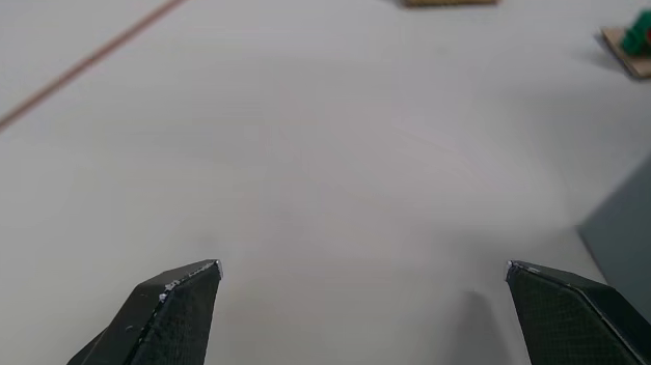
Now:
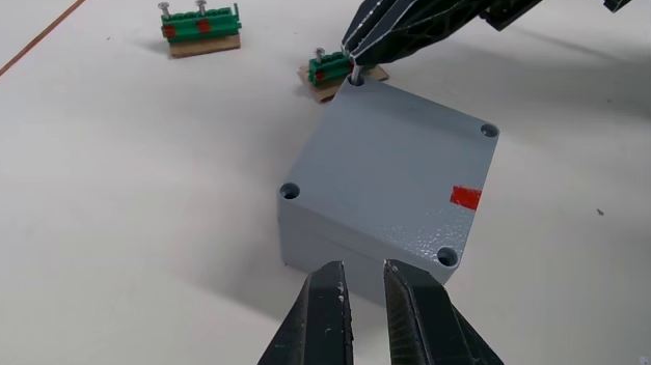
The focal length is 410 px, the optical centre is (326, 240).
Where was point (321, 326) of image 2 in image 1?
on the gripper
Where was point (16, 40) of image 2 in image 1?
out of view
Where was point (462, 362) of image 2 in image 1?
on the gripper
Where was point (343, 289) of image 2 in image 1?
on the gripper
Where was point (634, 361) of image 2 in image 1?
out of view
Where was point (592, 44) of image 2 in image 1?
out of view
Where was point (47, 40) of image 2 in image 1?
out of view
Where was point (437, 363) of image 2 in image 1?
on the gripper
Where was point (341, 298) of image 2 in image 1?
on the gripper
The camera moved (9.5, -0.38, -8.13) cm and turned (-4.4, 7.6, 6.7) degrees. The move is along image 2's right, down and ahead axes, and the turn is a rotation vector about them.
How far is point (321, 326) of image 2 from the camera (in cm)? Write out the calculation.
Same point in image 1: it moves with the camera, so can't triangulate
Estimated depth ≈ 6.8 cm
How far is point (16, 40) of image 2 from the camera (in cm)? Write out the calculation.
Same point in image 1: out of view, so can't triangulate
Estimated depth ≈ 25.0 cm
